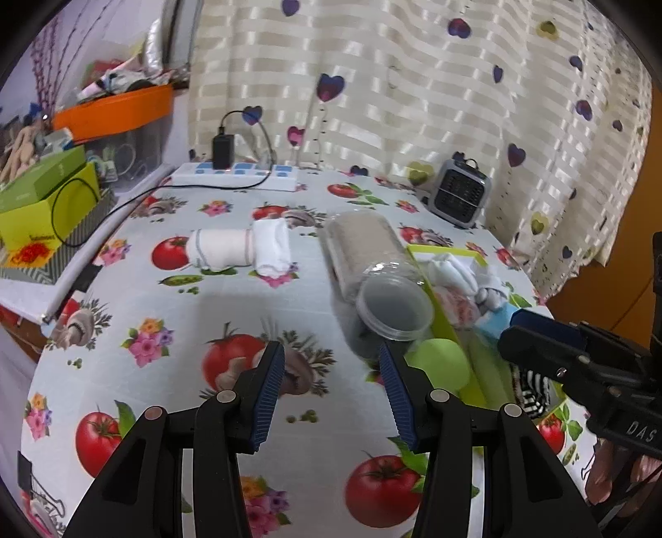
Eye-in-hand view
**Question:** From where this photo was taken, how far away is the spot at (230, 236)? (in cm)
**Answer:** I'd say 26.1 cm.

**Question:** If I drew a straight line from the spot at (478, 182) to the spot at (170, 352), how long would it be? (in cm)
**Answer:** Straight line: 58.1 cm.

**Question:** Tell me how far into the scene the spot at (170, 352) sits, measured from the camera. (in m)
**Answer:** It's 0.199 m away.

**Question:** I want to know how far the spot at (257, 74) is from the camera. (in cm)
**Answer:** The depth is 37.9 cm.

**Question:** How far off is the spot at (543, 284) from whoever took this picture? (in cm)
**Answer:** Roughly 77.4 cm from the viewpoint.

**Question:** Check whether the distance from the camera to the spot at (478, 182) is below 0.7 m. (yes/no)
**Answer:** yes

